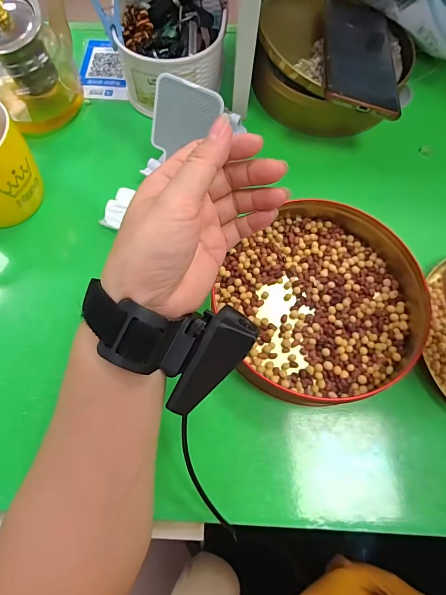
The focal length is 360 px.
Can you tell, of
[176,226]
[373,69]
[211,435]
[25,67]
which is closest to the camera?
[176,226]

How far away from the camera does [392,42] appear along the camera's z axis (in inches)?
15.47

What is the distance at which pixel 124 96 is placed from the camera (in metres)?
0.406

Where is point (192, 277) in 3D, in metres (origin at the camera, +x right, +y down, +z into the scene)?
(-0.019, -0.012, 0.220)

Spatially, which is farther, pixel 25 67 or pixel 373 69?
pixel 373 69

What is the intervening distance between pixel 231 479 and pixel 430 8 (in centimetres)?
48.6

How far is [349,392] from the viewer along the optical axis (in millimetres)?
298

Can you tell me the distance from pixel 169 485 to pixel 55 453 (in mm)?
98

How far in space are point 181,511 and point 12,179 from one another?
0.299 metres

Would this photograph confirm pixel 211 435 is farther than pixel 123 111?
No

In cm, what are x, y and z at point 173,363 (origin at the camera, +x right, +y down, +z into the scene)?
(-3.0, 3.9, 21.6)

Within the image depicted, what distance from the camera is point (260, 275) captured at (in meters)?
0.326

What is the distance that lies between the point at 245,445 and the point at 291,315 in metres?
0.111

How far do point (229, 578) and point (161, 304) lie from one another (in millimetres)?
342

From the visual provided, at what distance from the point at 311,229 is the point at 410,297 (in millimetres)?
101

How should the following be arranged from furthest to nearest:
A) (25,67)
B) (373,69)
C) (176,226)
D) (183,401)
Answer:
(373,69) > (25,67) > (183,401) > (176,226)

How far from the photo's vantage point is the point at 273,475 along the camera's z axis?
0.289 metres

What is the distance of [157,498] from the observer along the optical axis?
0.273 m

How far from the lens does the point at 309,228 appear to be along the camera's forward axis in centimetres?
34.0

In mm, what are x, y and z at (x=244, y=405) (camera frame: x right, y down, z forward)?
(16, 87, 301)

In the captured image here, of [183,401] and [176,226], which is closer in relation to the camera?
[176,226]

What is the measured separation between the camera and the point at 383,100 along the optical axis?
0.397 meters

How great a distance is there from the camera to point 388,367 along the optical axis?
301 mm
